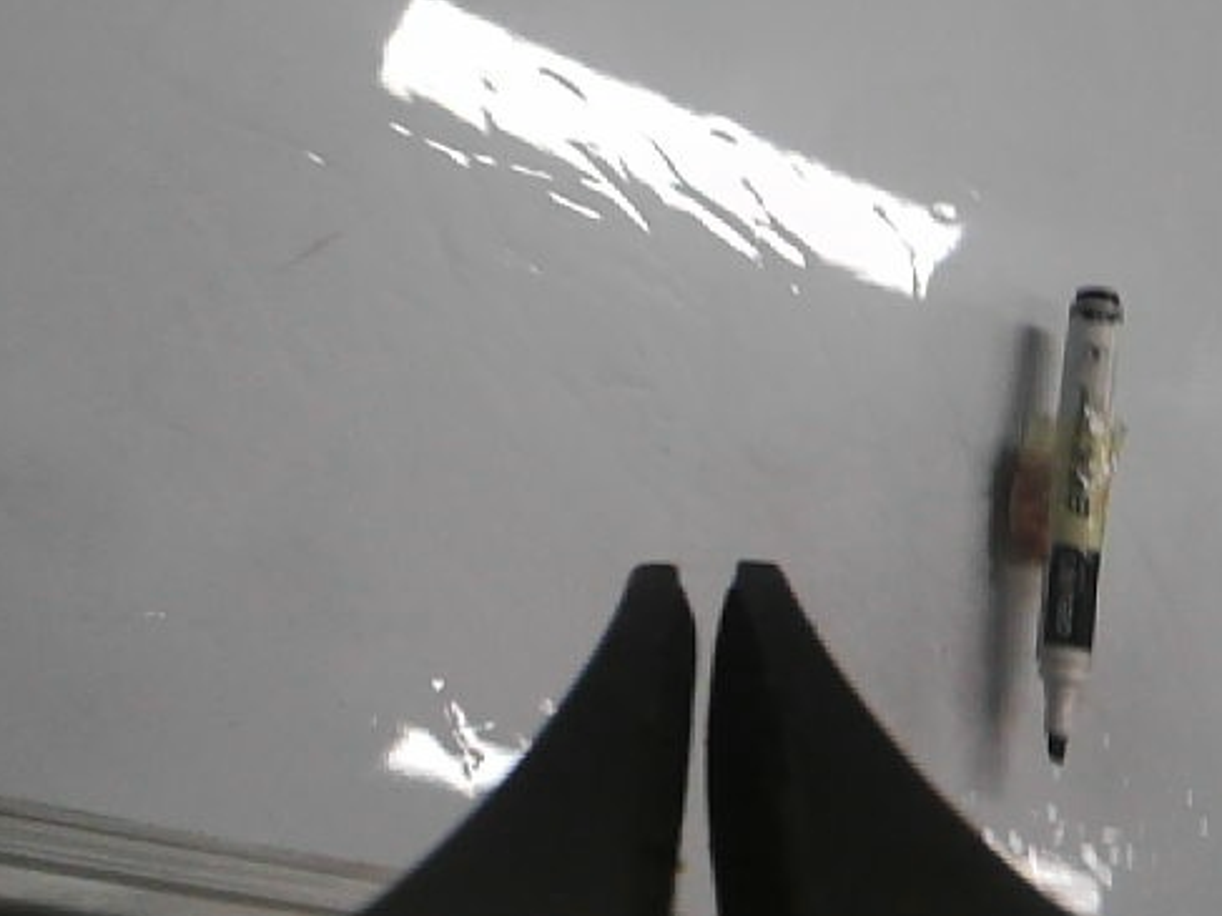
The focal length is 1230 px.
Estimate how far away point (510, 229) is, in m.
0.31
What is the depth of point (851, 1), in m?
0.38
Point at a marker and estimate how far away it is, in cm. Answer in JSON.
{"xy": [1087, 432], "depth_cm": 35.0}
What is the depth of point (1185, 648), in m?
0.38
